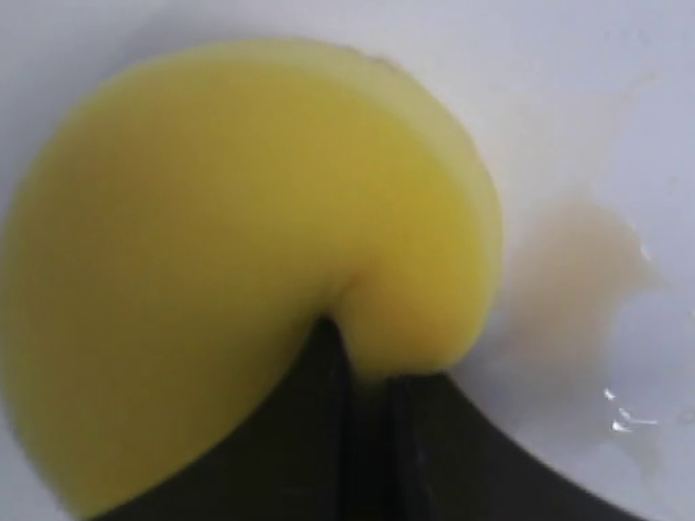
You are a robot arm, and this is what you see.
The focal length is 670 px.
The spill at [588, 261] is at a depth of 11.6 centimeters.
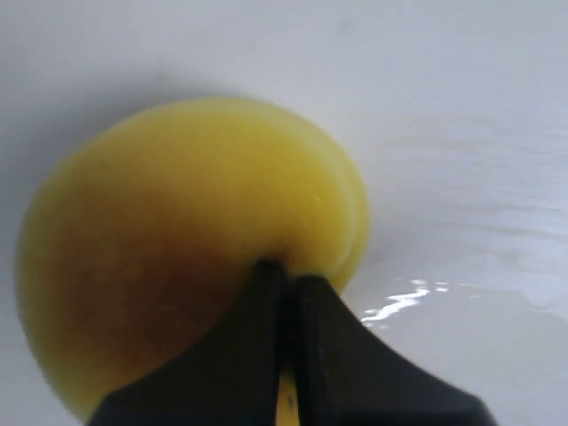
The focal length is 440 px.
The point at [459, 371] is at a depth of 13.6 centimeters.
